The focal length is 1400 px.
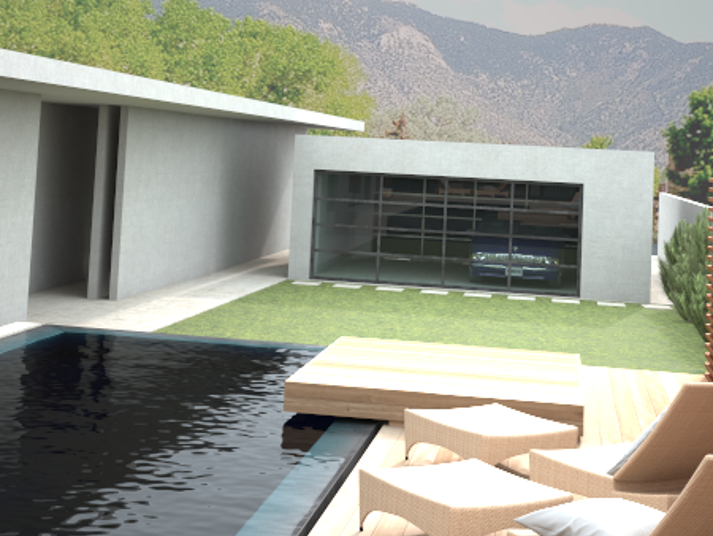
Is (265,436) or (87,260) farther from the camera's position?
(87,260)

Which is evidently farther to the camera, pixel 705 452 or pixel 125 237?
pixel 125 237

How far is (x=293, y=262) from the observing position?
1079 inches

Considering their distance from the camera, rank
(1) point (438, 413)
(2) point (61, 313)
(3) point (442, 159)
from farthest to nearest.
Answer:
1. (3) point (442, 159)
2. (2) point (61, 313)
3. (1) point (438, 413)

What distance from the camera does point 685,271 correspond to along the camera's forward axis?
21889 mm

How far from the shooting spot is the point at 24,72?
13283mm

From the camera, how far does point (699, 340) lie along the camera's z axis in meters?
21.1

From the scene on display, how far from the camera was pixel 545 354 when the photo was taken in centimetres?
1188

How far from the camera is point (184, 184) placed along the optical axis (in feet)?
82.3

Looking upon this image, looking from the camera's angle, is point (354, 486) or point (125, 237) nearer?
point (354, 486)

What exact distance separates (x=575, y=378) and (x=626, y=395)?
1.04m

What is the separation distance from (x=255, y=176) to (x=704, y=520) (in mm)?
25984

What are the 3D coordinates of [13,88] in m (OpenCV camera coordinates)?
(-3.96, -2.05, 15.95)

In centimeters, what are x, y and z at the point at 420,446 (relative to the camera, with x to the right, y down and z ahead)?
(40, 109, 915)

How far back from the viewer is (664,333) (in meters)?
21.7

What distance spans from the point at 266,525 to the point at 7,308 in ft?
36.0

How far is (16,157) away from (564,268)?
12626mm

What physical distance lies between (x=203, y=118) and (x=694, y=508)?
21.5 meters

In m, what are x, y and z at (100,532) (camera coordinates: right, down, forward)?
(-1.20, 1.21, 6.82)

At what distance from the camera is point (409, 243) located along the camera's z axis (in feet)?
89.2

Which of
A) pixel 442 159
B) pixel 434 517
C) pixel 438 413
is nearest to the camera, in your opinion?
pixel 434 517

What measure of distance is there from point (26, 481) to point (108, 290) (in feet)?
48.9

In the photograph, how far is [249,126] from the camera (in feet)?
98.4
